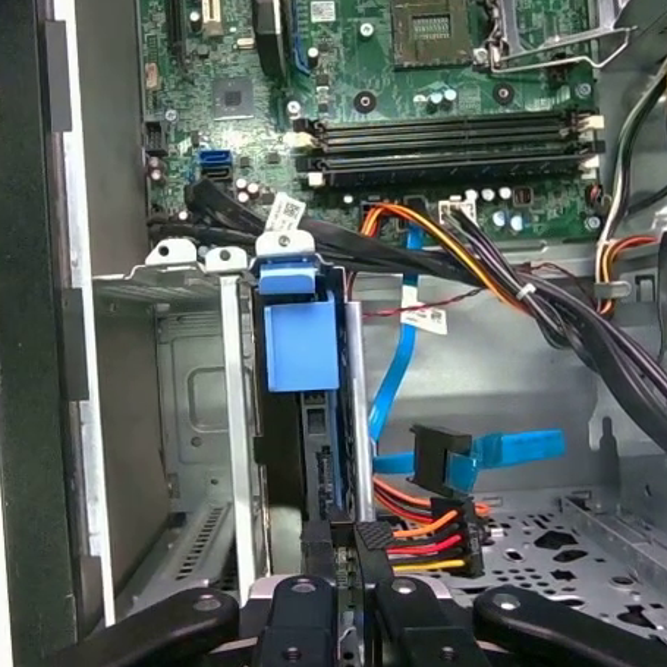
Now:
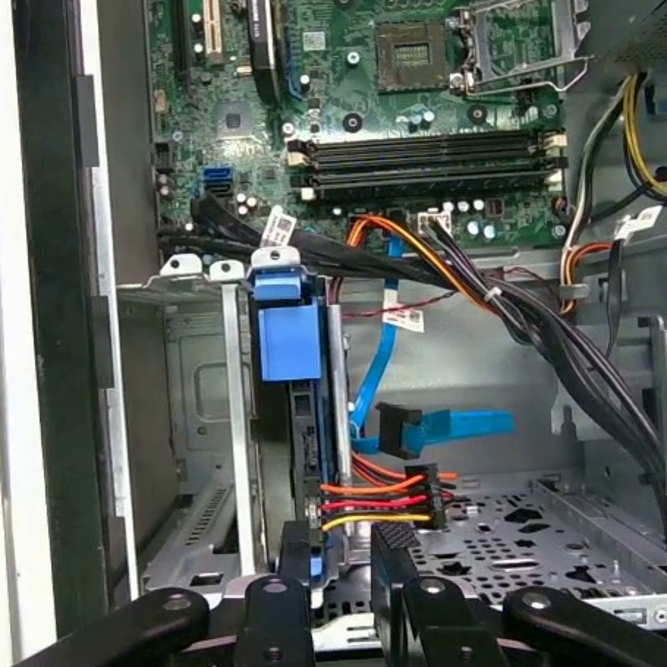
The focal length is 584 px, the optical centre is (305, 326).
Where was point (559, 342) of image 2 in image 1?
[605, 346]
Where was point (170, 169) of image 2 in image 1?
[162, 151]
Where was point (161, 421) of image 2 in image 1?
[151, 432]
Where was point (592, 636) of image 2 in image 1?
on the gripper
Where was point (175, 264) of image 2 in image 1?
[163, 251]
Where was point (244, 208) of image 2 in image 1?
[244, 195]
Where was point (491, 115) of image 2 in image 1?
[518, 94]
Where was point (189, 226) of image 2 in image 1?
[183, 215]
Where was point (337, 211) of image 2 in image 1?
[348, 199]
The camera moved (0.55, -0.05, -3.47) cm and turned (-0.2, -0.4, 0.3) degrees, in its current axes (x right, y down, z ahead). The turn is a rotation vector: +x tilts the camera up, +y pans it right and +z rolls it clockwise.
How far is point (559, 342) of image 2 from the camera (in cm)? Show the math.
Same point in image 1: (605, 346)
Lens distortion: small
Corrected for the turn = (605, 346) rotated by (0.2, 0.4, -0.3) degrees = (610, 342)
Shift in x = 610 - 559 = 51 px
Pixels from centre = 610 - 305 = 305 px
Depth = (focal length · move right - pixels from centre · move ahead) / shift = (584 · 0.55 - 305 · (-3.47)) / 51 = (321.2 - (-1058.35)) / 51 = 1379.55 / 51 = 27.1 cm
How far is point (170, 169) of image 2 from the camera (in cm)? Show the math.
Same point in image 1: (162, 151)
Lens distortion: small
Corrected for the turn = (162, 151) rotated by (0.2, 0.4, -0.3) degrees = (165, 150)
Shift in y = 150 - 169 = -19 px
Pixels from centre = 150 - 326 = -176 px
Depth = (focal length · move down - pixels from centre · move ahead) / shift = (584 · (-0.05) - (-176) · (-3.47)) / (-19) = (-29.2 - 610.72) / (-19) = -639.92 / (-19) = 33.7 cm
